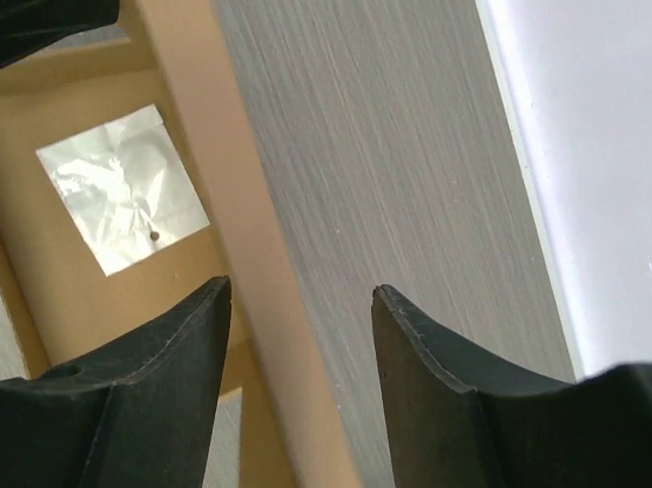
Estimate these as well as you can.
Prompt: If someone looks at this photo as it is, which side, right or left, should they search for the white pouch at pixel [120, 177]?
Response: left

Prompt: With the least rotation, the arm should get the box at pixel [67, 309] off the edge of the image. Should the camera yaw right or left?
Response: right

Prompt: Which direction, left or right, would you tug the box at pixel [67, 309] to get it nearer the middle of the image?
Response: right

